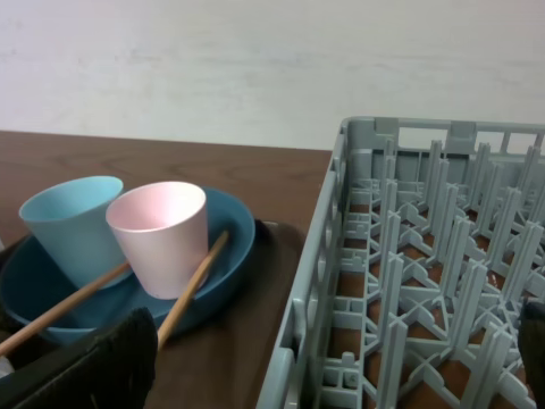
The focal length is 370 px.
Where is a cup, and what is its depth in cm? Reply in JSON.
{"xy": [157, 215], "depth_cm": 32.3}
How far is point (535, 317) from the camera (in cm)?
8.6
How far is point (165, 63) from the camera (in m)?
0.59
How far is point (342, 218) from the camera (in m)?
0.39
